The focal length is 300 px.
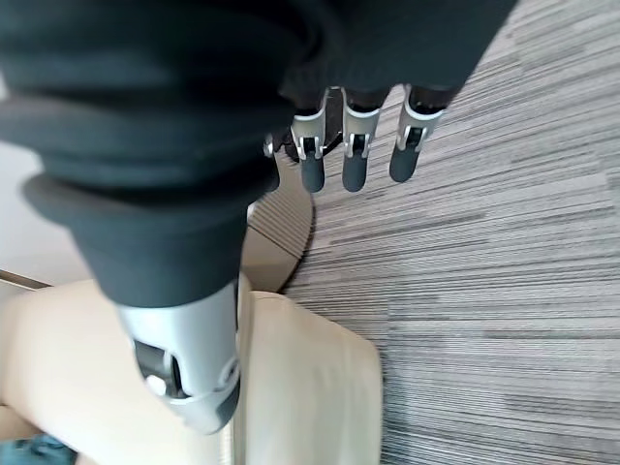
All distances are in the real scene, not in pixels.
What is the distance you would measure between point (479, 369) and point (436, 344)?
8.2 centimetres

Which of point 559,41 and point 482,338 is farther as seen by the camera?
point 559,41

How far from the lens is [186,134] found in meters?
0.041

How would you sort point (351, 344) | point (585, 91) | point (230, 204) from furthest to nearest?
1. point (585, 91)
2. point (351, 344)
3. point (230, 204)

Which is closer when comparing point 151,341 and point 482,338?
point 151,341

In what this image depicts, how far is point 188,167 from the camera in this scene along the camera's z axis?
43 mm

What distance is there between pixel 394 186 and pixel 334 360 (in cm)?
53.8

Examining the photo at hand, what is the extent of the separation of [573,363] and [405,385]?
0.279 m

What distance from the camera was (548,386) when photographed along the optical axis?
506mm

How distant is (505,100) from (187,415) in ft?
3.149

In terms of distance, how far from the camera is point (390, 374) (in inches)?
25.43

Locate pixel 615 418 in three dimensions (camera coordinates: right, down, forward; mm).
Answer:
(474, 256, 445)

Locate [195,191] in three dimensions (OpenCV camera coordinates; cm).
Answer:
(-1.5, -0.8, 4.4)

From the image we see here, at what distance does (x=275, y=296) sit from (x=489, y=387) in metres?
0.438

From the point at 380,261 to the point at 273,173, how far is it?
0.734 m

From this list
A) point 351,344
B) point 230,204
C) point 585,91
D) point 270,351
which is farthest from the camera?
point 585,91

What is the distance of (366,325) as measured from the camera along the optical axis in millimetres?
715

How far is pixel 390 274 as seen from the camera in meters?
0.734

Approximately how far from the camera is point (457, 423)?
551 mm

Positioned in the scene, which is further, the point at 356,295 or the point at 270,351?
the point at 356,295

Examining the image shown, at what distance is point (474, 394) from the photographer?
556 millimetres

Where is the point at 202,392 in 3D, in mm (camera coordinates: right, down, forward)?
(-21, 32, 66)

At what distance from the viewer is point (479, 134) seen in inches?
29.83
